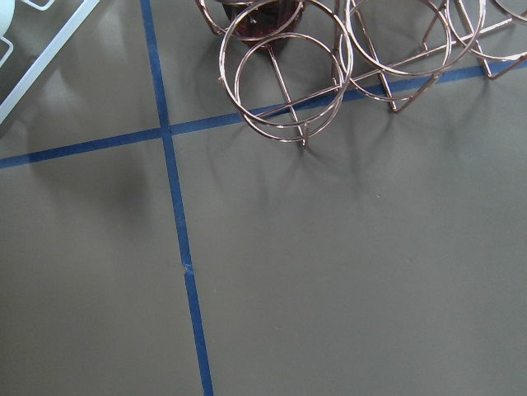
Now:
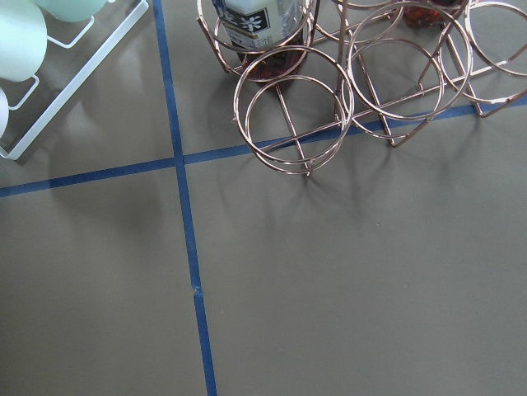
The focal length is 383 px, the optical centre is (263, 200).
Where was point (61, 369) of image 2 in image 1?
[48, 351]
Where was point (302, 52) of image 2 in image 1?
[296, 5]
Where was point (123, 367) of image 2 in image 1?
[113, 348]
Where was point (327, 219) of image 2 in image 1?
[324, 191]
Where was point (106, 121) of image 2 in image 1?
[87, 90]
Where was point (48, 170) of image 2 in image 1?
[27, 144]
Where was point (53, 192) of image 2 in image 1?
[33, 167]
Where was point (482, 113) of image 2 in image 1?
[490, 74]
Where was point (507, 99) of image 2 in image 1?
[520, 56]
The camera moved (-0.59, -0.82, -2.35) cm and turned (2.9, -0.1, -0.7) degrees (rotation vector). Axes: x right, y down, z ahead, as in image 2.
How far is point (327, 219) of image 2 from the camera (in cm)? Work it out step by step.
In image 1: (324, 191)
Lens distortion: small
With the camera's turn undone = (324, 191) rotated by (-2.9, 0.1, 0.7) degrees = (325, 211)
Shift in y = 211 - 219 = -8 px, too small to triangulate
Estimated depth: about 38.4 cm
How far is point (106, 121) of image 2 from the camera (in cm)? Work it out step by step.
In image 1: (87, 90)
Lens distortion: small
With the camera's turn undone = (87, 90) rotated by (-2.9, 0.1, 0.7) degrees = (91, 109)
Shift in x = 91 - 106 = -15 px
Pixels from centre = 91 - 263 = -172 px
Depth = (focal length * move right - pixels from centre * move ahead) / shift = (383 * (-0.59) - (-172) * (-2.35)) / (-15) = (-225.97 - 404.2) / (-15) = -630.17 / (-15) = 42.0 cm
